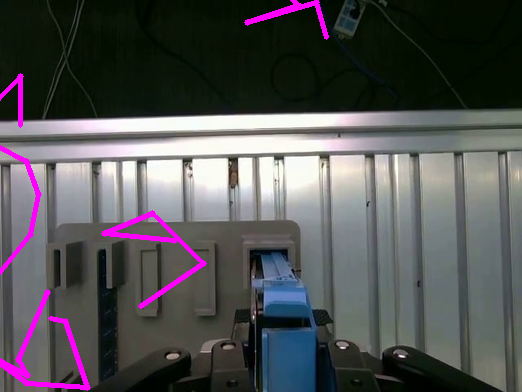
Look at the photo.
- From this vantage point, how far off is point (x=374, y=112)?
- 28.2 centimeters.
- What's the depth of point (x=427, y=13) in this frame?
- 112.2 centimeters.
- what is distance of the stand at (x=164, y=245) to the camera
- 27.1 centimeters.
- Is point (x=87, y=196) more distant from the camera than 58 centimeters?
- No.
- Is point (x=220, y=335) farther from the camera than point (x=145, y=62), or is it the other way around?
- Point (x=145, y=62).
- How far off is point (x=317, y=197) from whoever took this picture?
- 28.3 centimeters.
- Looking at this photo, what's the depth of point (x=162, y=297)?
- 27.0 centimeters.
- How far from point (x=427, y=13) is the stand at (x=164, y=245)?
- 128.5 centimeters.
